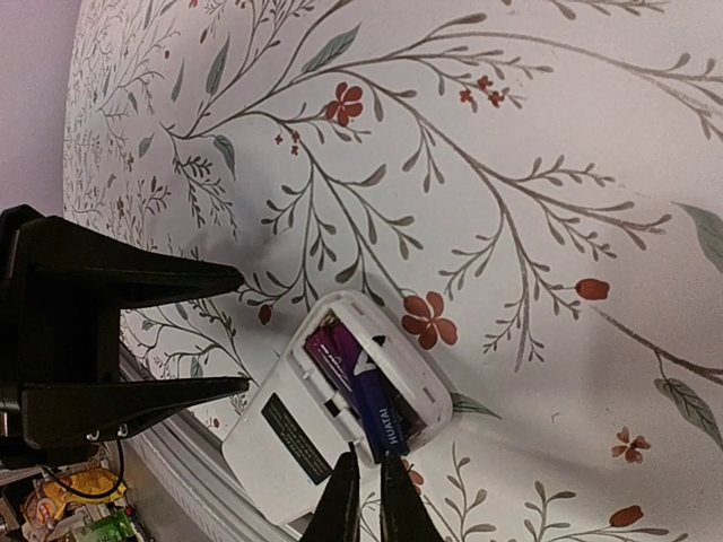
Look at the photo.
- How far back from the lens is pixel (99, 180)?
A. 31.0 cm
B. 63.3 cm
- A. 31.0 cm
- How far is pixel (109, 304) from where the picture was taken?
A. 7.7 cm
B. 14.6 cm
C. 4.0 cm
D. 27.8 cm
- B. 14.6 cm
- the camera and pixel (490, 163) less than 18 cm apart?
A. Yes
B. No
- A. Yes
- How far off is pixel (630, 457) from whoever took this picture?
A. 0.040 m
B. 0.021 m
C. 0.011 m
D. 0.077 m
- D. 0.077 m
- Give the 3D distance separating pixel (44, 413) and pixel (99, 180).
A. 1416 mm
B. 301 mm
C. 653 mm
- B. 301 mm
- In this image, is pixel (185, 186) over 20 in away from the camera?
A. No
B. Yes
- A. No
